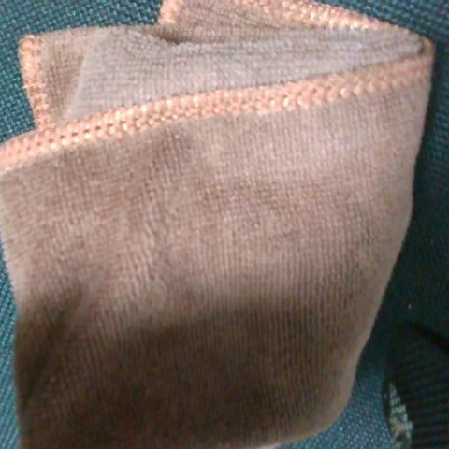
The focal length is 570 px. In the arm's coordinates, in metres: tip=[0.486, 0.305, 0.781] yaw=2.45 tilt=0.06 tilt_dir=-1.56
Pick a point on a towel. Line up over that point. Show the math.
Towel: at (210, 262)
Going straight down, the gripper lands at: (185, 365)
Error right in the picture ≈ 0.005 m
Error up in the picture ≈ 0.024 m
Picture right, in the arm's axes = (cos(yaw), sin(yaw)) = (cos(2.45), sin(2.45)) = (-0.770, 0.638)
Picture up, in the arm's axes = (-sin(yaw), cos(yaw)) = (-0.638, -0.770)
Move = error right × picture right + error up × picture up = 0.005 × (-0.770, 0.638) + 0.024 × (-0.638, -0.770) = (-0.019, -0.015) m
New position = tip + move = (0.486, 0.305) + (-0.019, -0.015) = (0.467, 0.290) m
Distance to move = √((-0.019)² + (-0.015)²) = 0.024 m
Lined up to begin with (within 0.02 m)? 0.024 ≥ 0.02, so no
